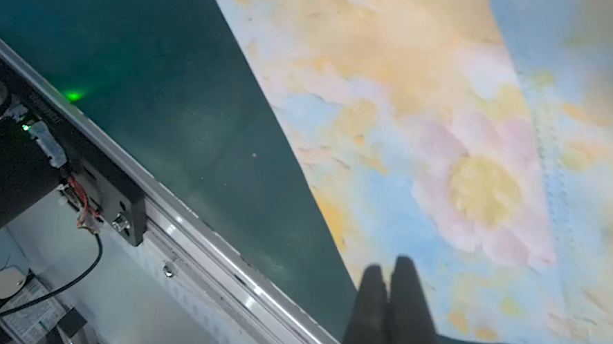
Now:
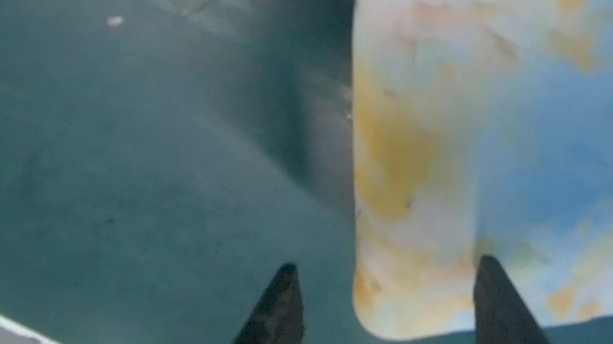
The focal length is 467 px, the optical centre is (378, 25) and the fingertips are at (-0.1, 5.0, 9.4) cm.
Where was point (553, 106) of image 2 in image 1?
[379, 193]
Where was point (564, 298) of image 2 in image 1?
[460, 319]
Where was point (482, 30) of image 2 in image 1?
[330, 157]
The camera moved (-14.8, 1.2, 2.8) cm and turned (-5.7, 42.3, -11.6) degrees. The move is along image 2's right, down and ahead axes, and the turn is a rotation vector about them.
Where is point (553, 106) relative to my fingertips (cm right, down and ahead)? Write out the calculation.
Same point in image 1: (379, 193)
Lens distortion: small
Corrected for the turn = (379, 193) rotated by (5.7, -42.3, 11.6) degrees = (-83, 144)
Parallax in x = -83 − 553 = -636 px
Pixels from centre = -83 − 378 = -461 px
Depth = (focal length × move right − pixels from centre × move ahead) / parallax = (467 × (-14.8) − (-461) × 2.8) / (-636) = (-6911.6 − (-1290.8)) / (-636) = -5620.8 / (-636) = 8.8 cm
Right of the camera = (x − centre x) × depth / focal length = (553 − 378) × 8.8 / 467 = 3.3 cm
Down from the camera = (y − centre y) × depth / focal length = (106 − 25) × 8.8 / 467 = 1.5 cm
Offset = (right, down, depth) − fingertips = (3.3, 1.5, 8.8) − (-0.1, 5.0, 9.4) = (3.4, -3.5, -0.6) cm
Between the fingers? no
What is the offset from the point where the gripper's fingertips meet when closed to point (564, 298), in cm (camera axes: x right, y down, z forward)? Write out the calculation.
Same point in image 1: (460, 319)
Lens distortion: small
Corrected for the turn = (460, 319) rotated by (5.7, -42.3, 11.6) degrees = (18, 283)
Parallax in x = 18 − 564 = -546 px
Pixels from centre = 18 − 378 = -360 px
Depth = (focal length × move right − pixels from centre × move ahead) / parallax = (467 × (-14.8) − (-360) × 2.8) / (-546) = (-6911.6 − (-1008)) / (-546) = -5903.6 / (-546) = 10.8 cm
Right of the camera ≈ 4.3 cm
Down from the camera ≈ 6.0 cm
Offset = (right, down, depth) − fingertips = (4.3, 6.0, 10.8) − (-0.1, 5.0, 9.4) = (4.4, 1.0, 1.4) cm
Between the fingers? maybe
